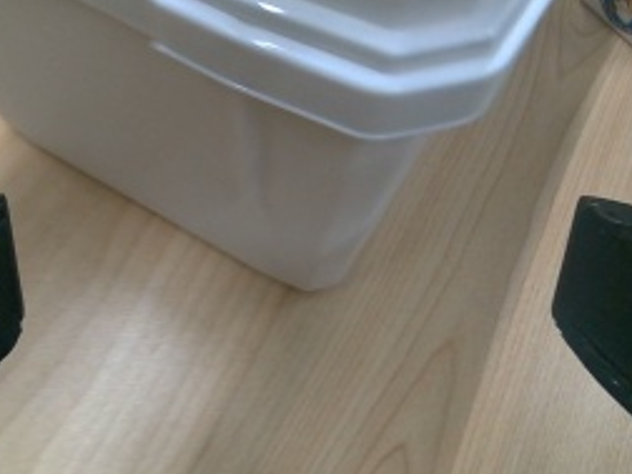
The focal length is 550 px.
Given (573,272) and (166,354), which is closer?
(573,272)

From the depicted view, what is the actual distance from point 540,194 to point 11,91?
0.204 m

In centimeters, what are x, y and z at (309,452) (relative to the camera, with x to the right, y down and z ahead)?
(-0.3, 7.0, 18.0)

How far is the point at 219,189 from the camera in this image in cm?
16.1

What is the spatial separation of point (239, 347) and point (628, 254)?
5.41 inches

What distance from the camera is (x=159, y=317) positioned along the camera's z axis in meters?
0.192

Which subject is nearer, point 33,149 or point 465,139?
point 33,149

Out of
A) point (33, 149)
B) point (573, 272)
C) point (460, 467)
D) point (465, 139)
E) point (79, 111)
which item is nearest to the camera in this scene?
point (573, 272)

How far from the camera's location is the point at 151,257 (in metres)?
0.201

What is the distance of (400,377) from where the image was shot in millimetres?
193

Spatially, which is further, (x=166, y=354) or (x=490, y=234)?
(x=490, y=234)

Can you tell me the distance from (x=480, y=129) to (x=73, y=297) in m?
0.178

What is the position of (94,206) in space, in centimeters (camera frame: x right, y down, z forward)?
(-8.8, -1.2, 20.6)

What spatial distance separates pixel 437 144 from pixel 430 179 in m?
0.018

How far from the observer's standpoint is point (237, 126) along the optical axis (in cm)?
12.8

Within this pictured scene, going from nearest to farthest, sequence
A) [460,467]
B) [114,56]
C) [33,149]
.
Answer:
[114,56]
[460,467]
[33,149]

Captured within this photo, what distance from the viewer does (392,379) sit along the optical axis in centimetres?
19.2

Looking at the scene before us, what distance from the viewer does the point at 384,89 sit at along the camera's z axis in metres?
0.095

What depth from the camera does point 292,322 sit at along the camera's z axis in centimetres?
19.7

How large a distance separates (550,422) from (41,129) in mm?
206

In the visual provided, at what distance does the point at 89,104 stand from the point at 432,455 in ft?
0.511

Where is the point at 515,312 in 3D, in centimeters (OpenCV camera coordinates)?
(7.2, 2.7, 20.8)

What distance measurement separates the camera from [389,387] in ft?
0.628
